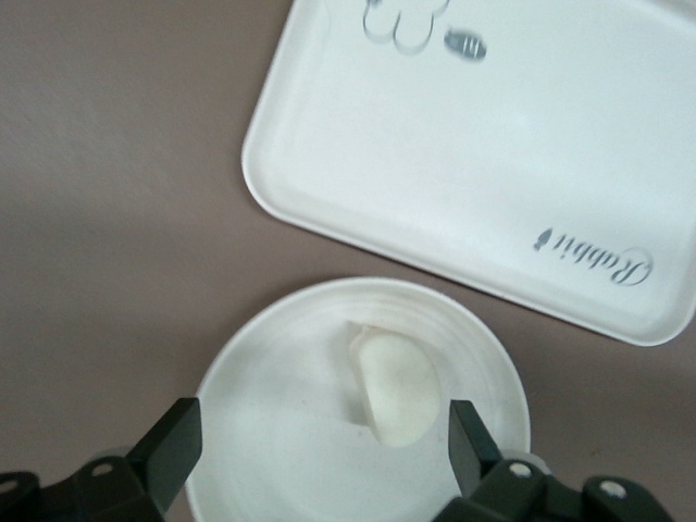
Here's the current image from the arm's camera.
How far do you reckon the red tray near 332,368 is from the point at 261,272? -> no red tray in this image
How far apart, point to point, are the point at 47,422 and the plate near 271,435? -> approximately 0.128 metres
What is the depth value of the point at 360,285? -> approximately 0.236 metres
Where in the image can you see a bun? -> 395,383
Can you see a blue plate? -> nope
